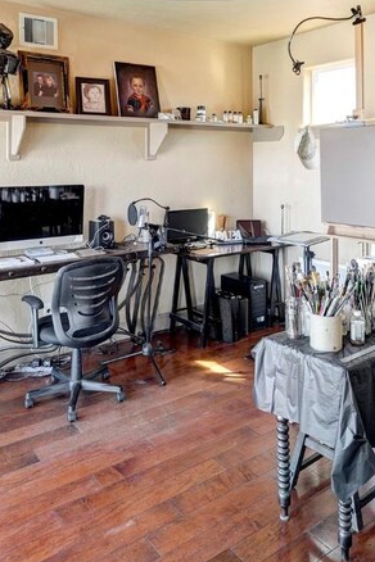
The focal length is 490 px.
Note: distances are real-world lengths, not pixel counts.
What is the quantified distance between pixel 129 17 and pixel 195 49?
0.96m

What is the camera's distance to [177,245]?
464cm

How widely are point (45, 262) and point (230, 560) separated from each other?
2.12 metres

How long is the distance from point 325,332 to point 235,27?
10.8 ft

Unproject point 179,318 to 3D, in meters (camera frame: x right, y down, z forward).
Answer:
(-0.08, 0.29, 4.99)

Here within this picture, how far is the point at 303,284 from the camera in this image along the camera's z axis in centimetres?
235

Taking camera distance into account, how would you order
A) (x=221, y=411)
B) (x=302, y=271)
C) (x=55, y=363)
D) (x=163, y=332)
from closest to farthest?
(x=302, y=271) → (x=221, y=411) → (x=55, y=363) → (x=163, y=332)

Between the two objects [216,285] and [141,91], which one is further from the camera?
[216,285]

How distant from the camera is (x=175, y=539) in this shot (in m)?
2.52

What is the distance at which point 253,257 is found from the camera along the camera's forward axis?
18.4 ft

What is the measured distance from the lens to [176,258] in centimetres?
497

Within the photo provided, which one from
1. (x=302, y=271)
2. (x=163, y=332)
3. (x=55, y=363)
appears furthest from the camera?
(x=163, y=332)

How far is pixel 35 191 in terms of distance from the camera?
3.95 meters

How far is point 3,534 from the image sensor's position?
2592mm

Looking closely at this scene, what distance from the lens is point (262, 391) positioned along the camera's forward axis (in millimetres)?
2534

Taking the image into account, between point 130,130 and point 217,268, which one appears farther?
point 217,268

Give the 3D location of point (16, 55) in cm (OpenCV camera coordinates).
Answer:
(-134, -175, 352)

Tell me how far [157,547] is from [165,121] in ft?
10.3

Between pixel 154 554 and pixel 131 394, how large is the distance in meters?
1.44

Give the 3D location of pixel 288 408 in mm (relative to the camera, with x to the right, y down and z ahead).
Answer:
(461, 531, 2441)

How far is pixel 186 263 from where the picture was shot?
16.3 feet

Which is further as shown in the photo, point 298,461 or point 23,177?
point 23,177

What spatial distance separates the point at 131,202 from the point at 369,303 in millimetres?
2717
